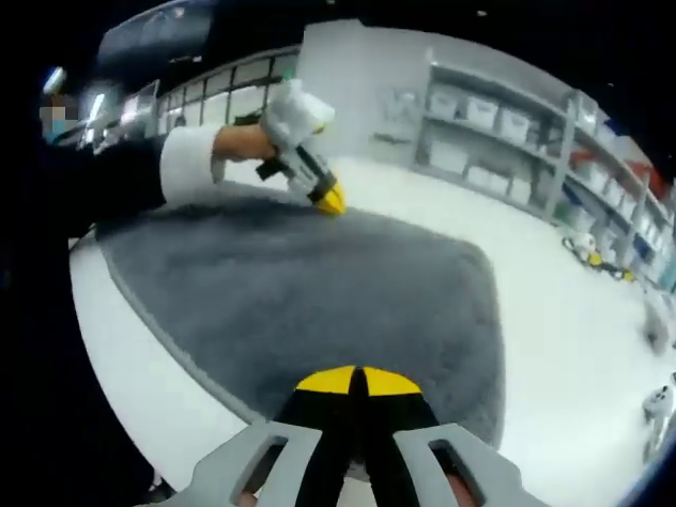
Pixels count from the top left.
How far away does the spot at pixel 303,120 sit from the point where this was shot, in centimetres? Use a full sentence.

In this image, the depth of the spot at pixel 303,120 is roughly 23.4 cm.

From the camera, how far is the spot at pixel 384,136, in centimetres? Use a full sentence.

From where the picture was taken, the spot at pixel 384,136 is about 249.5 cm away.

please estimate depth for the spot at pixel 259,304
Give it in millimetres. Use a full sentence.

Along the camera's viewing axis, the spot at pixel 259,304 is 162 mm out.

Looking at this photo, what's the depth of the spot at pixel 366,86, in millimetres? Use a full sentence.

In camera coordinates, the spot at pixel 366,86 has a depth of 2247 mm.

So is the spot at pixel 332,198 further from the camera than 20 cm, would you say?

yes

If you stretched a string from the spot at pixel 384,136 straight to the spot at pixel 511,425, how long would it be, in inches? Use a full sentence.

A straight line from the spot at pixel 384,136 to the spot at pixel 511,425 would be 114.6 in long.

